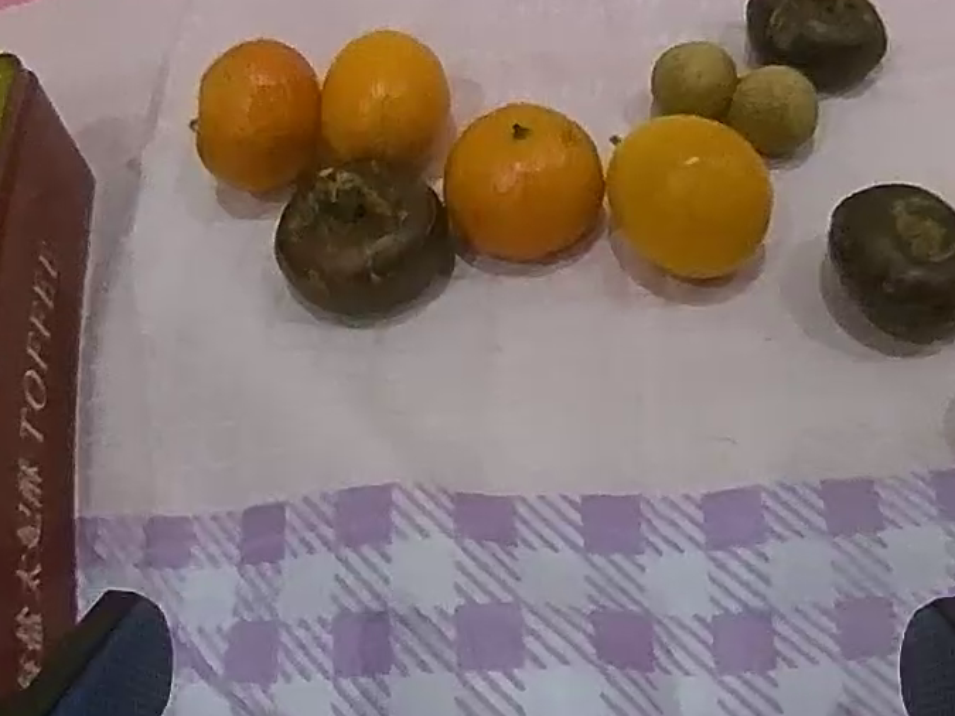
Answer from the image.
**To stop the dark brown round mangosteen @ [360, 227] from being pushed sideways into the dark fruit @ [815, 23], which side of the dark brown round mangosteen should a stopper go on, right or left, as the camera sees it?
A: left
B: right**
B

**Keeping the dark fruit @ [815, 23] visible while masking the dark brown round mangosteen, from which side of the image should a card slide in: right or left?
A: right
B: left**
B

